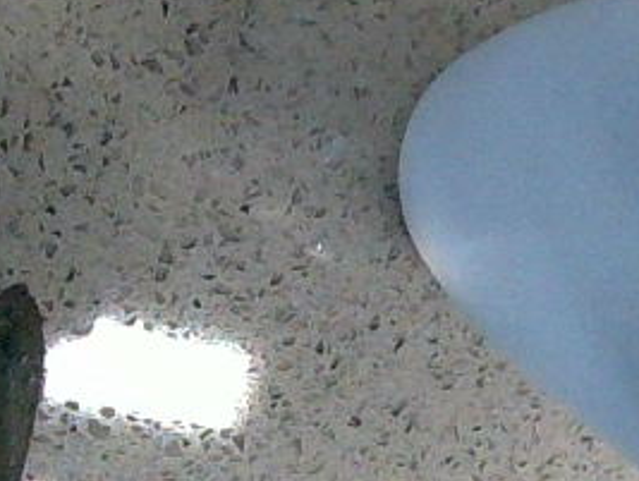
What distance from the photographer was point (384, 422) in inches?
7.56

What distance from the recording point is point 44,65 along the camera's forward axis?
0.520 feet

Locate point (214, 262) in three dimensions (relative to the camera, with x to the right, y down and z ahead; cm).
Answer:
(-1.9, 0.4, 17.4)

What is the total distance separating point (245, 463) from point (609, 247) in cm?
10.4

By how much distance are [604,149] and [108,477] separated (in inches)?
4.42

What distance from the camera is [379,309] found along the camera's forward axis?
0.613 ft

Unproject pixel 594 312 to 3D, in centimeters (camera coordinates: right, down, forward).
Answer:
(3.0, 0.8, 10.3)

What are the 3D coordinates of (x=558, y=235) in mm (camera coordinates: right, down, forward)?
(28, -1, 110)

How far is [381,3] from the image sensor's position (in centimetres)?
17.5

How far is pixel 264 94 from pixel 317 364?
0.172ft

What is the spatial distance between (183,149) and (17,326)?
76mm

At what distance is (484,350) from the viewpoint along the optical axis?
19.7cm

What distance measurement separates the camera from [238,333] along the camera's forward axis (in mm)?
178

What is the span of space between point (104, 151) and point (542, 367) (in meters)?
0.083

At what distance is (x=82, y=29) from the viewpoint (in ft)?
0.522

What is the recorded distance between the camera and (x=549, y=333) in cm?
11.6

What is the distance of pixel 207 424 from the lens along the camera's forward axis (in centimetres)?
18.0

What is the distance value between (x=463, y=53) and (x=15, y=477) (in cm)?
11.8

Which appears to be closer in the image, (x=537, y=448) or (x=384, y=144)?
(x=384, y=144)
